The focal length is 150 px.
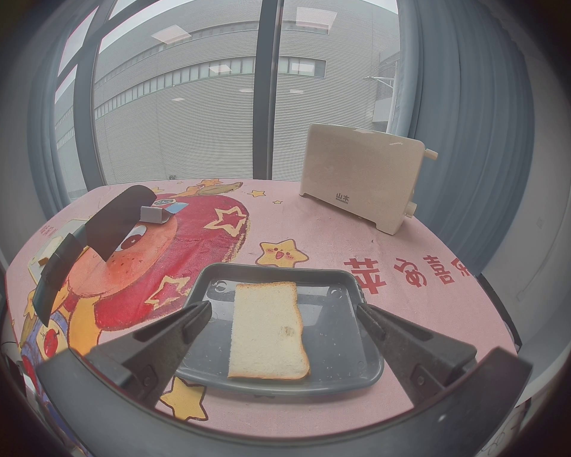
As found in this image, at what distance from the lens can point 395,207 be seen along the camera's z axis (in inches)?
8.83

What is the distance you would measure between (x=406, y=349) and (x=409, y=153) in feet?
0.828

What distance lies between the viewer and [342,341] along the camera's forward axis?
0.105 metres

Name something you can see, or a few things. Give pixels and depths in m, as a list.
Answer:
- dark grey tray (335, 340): 0.106 m

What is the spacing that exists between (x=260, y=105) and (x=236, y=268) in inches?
26.49

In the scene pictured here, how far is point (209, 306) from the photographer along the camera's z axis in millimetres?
90

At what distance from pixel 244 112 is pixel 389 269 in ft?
2.816

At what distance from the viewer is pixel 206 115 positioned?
2.129 feet

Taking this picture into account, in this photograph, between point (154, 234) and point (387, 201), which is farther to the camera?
point (387, 201)

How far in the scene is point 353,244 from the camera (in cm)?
21.7

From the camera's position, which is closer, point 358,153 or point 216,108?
point 358,153

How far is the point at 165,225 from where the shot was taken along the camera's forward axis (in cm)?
22.4

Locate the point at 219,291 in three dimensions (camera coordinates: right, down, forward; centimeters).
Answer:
(-6.3, 6.1, 13.6)

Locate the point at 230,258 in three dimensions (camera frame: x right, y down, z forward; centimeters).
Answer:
(-6.7, 3.6, 18.0)

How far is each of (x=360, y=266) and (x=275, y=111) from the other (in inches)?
28.39

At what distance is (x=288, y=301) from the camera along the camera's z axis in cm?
12.5

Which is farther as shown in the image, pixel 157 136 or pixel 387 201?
pixel 157 136

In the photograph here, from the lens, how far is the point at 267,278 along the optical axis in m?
0.150
